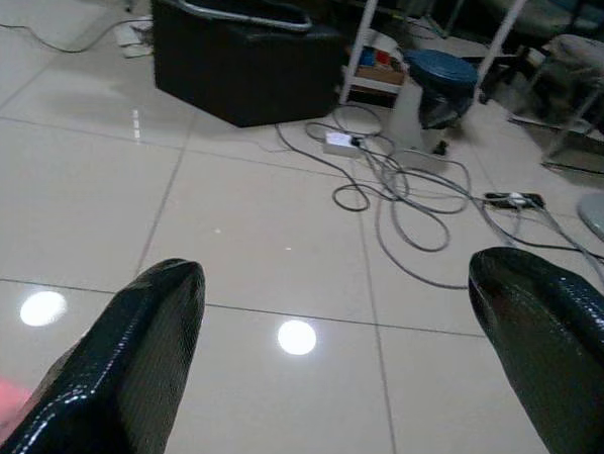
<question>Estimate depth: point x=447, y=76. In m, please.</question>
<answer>Roughly 1.300 meters from the viewpoint.</answer>
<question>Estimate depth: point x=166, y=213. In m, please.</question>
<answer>Roughly 1.048 meters from the viewpoint.</answer>
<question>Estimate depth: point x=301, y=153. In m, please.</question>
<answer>Roughly 1.365 meters from the viewpoint.</answer>
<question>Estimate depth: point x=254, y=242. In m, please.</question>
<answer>Roughly 1.040 meters from the viewpoint.</answer>
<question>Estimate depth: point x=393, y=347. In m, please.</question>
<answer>Roughly 0.903 meters from the viewpoint.</answer>
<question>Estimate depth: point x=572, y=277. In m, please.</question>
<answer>Roughly 0.075 meters from the viewpoint.</answer>
